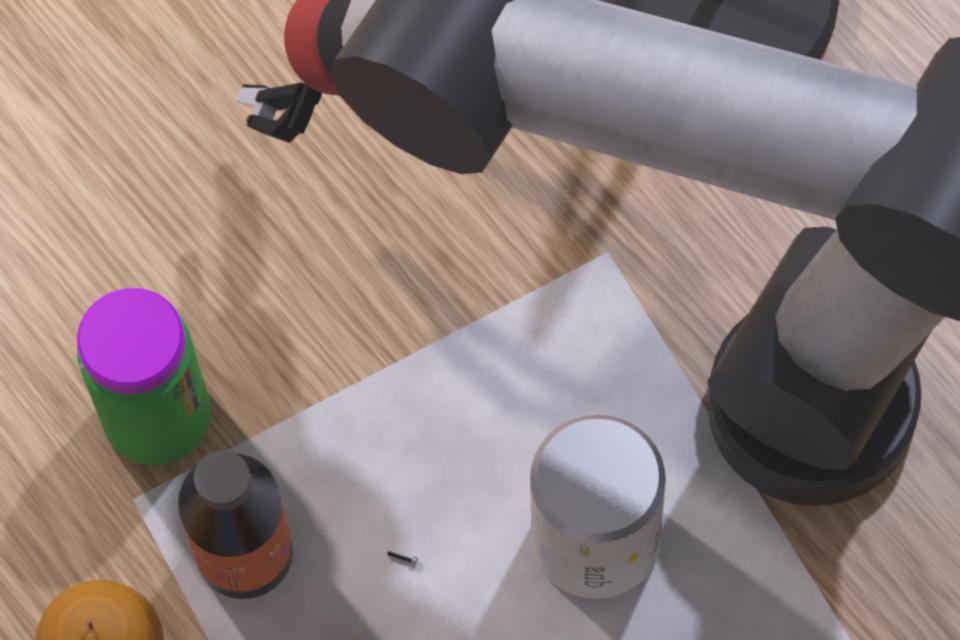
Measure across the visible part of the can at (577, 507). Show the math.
Real size ≈ 7.2 cm
Endpoints: (531, 507), (663, 507)
Size in pixels = 663 - 531 = 132 px
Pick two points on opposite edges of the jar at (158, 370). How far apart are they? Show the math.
Real size ≈ 6.2 cm
Endpoints: (90, 394), (196, 358)
Size in pixels = sqrt((196 - 90)^2 + (394 - 358)^2) = 112 px
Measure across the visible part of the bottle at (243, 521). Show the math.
Real size ≈ 5.5 cm
Endpoints: (188, 540), (283, 508)
Size in pixels = sqrt((283 - 188)^2 + (540 - 508)^2) = 100 px
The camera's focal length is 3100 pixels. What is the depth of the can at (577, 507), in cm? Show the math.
Distance = focal length * real size / size in pixels = 3100 * 7.2 / 132 = 169.1 cm
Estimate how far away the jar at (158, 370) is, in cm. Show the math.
Distance = focal length * real size / size in pixels = 3100 * 6.2 / 112 = 171.6 cm
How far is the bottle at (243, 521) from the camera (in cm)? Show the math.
Distance = focal length * real size / size in pixels = 3100 * 5.5 / 100 = 170.5 cm
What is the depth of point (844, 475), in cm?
176.2
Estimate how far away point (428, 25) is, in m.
1.50
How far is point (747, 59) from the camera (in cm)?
147.5
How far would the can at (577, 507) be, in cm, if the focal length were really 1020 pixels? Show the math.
Distance = focal length * real size / size in pixels = 1020 * 7.2 / 132 = 55.6 cm
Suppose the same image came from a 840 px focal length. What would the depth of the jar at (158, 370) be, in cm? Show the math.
Distance = focal length * real size / size in pixels = 840 * 6.2 / 112 = 46.5 cm
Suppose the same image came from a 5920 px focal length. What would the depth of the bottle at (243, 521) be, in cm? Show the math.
Distance = focal length * real size / size in pixels = 5920 * 5.5 / 100 = 325.6 cm
